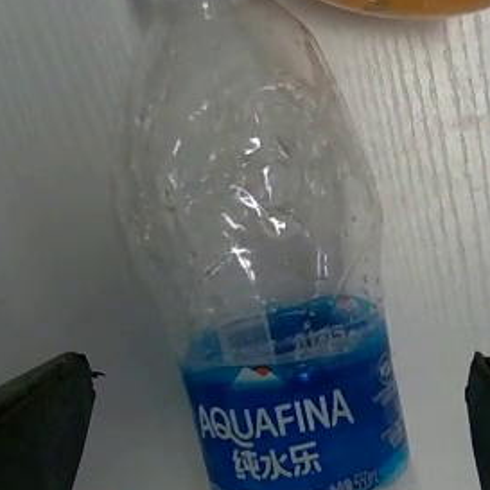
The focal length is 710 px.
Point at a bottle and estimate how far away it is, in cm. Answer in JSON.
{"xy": [248, 200], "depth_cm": 21.0}
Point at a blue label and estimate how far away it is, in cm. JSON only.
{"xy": [304, 433], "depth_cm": 17.4}
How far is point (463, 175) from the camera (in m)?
0.211
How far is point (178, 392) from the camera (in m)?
0.225
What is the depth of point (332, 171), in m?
0.209
